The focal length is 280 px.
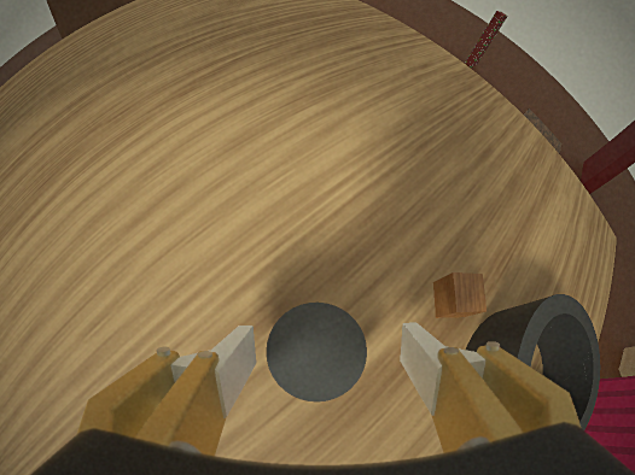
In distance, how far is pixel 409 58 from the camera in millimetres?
265

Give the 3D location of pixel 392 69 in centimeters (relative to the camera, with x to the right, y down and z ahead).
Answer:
(7.6, -17.4, 24.8)

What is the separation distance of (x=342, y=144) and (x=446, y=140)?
0.315 feet

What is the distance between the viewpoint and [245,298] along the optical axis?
0.470 feet

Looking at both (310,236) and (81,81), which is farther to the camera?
(81,81)

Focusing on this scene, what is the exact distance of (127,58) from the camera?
8.46 inches

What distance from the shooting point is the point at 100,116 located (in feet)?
0.589

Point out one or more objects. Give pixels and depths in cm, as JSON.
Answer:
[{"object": "cap", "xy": [316, 352], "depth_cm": 11.0}, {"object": "block", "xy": [459, 295], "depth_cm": 13.7}]

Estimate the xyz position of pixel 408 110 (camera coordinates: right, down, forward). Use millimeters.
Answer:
(79, -113, 222)

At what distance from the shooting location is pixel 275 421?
120mm

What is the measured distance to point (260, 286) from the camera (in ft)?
0.482

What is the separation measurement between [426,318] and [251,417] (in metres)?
0.112

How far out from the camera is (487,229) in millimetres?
185

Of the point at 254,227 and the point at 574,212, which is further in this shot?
the point at 574,212

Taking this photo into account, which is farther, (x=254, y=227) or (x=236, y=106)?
(x=236, y=106)

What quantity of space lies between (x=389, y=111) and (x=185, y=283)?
20.1 centimetres

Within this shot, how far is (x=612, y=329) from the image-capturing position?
1.082 meters

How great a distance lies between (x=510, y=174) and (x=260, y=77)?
0.787ft
